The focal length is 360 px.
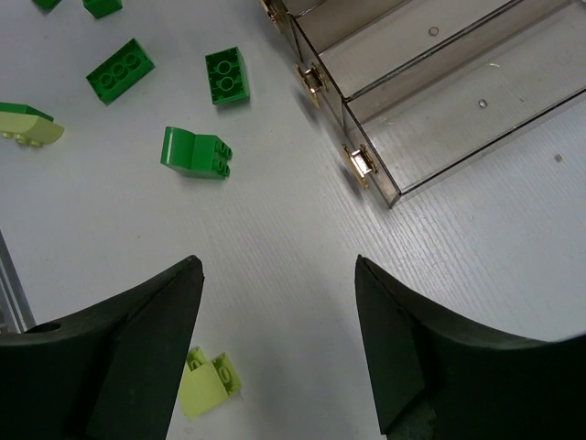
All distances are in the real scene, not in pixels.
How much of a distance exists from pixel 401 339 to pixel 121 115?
36.4 cm

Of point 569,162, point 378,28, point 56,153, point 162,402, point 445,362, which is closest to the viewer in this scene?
point 445,362

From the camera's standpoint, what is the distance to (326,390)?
0.29 metres

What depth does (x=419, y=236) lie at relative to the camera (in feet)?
0.97

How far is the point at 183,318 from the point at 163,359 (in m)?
0.02

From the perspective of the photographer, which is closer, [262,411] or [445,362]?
[445,362]

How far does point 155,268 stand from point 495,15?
33.8 centimetres

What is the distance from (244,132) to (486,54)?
0.22 m

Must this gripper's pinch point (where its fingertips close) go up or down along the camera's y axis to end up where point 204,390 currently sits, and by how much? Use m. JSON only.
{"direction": "down", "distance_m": 0.113}

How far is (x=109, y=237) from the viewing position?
345 millimetres

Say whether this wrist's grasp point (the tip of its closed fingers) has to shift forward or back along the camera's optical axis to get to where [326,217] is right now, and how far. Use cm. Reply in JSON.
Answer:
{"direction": "forward", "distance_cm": 16.2}

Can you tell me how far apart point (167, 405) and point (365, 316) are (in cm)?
7.2

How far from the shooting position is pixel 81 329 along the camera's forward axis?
73 mm

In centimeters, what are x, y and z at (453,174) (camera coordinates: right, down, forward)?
(13.3, -4.2, 29.7)

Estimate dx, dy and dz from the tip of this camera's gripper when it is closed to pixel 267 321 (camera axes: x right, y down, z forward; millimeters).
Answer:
(-16, 66, 160)

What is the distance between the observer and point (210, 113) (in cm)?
34.2

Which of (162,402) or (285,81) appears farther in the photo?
(285,81)

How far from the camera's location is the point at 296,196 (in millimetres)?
318

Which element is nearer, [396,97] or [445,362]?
[445,362]

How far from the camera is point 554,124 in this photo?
28.8 cm

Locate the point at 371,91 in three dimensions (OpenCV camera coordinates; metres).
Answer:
(0.056, -0.097, 0.257)

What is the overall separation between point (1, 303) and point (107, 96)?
23.5cm

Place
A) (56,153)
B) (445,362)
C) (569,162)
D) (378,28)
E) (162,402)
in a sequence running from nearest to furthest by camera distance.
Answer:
1. (445,362)
2. (162,402)
3. (569,162)
4. (378,28)
5. (56,153)

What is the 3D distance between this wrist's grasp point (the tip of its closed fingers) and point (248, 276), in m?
0.17

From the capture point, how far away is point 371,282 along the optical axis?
4.75 inches

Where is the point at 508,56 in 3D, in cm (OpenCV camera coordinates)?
(18.2, -14.3, 30.0)

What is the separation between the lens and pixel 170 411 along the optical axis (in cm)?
11.5
